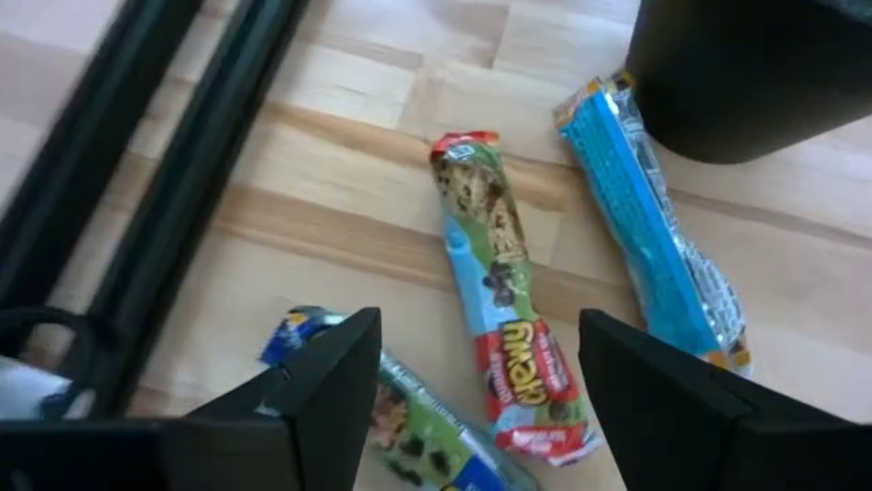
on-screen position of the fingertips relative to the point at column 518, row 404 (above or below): above
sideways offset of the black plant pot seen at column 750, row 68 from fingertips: right: 8 centimeters
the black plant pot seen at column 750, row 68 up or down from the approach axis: up
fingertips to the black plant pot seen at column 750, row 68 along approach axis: 4 centimeters
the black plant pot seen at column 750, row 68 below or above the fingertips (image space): above
